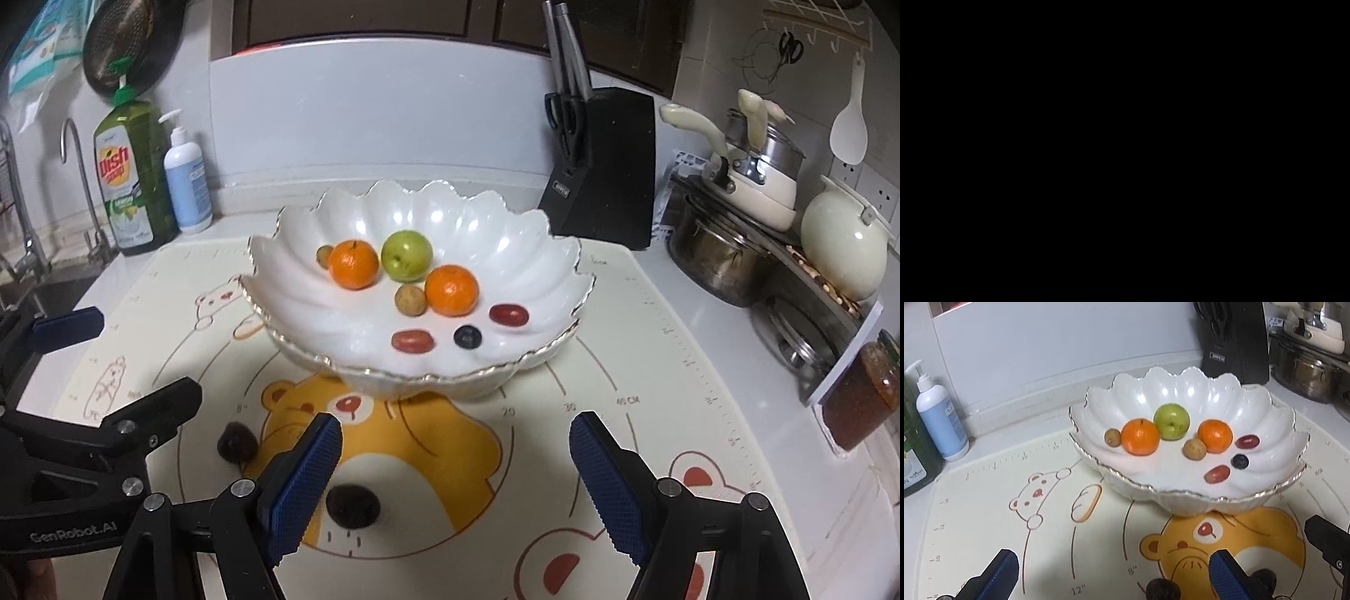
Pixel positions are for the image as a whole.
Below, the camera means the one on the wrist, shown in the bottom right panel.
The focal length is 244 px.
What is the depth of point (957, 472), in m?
0.336
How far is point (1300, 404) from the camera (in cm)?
40.9
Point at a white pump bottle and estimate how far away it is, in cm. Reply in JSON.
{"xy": [938, 416], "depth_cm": 30.0}
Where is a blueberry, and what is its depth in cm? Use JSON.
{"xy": [1240, 461], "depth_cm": 26.0}
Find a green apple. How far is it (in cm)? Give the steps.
Pixel: (1172, 416)
Edges: (1164, 404), (1181, 438)
Apparent size = √((1181 − 1164)² + (438 − 404)²) = 38 px
Actual size ≈ 4.8 cm
Depth = focal length × actual size ÷ apparent size = 244 × 4.8 ÷ 38 = 30.8 cm
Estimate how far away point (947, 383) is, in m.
0.333
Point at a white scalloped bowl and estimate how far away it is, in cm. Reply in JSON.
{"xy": [1267, 404], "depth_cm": 28.3}
